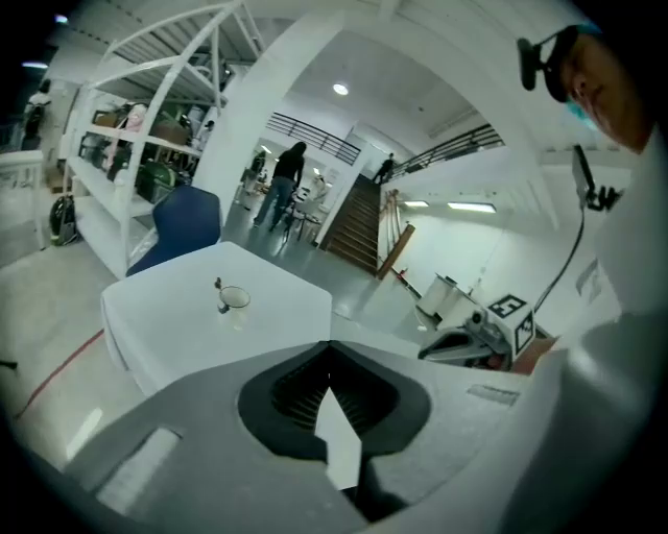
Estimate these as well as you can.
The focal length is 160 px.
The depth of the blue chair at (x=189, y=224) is 0.7m.
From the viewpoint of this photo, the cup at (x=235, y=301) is 0.3m away.
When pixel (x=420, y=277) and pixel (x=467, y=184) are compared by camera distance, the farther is pixel (x=420, y=277).
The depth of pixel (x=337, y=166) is 5.3m.
